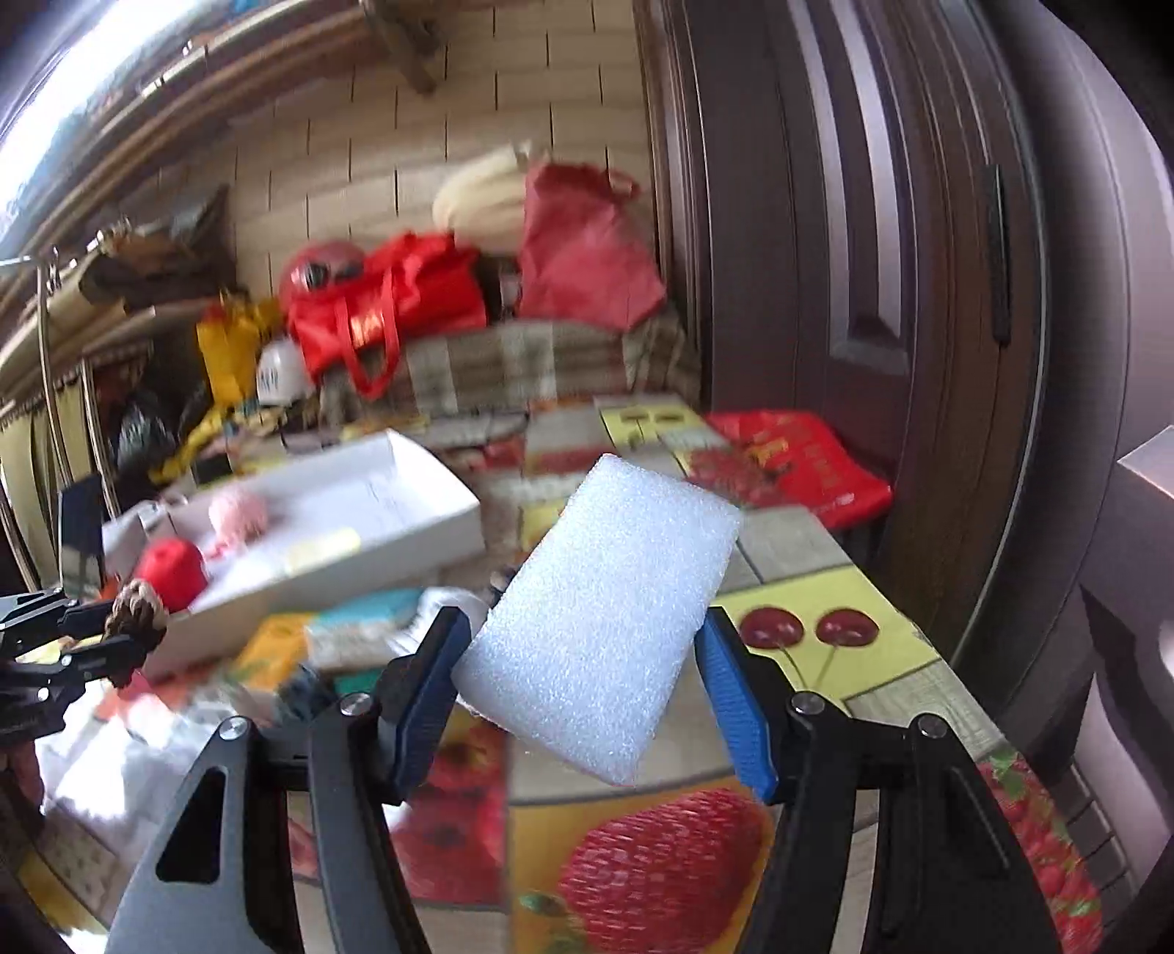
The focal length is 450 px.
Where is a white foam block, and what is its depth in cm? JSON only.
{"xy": [572, 664], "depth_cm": 10.0}
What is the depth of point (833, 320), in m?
0.632
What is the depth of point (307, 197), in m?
0.874
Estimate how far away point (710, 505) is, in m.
0.131
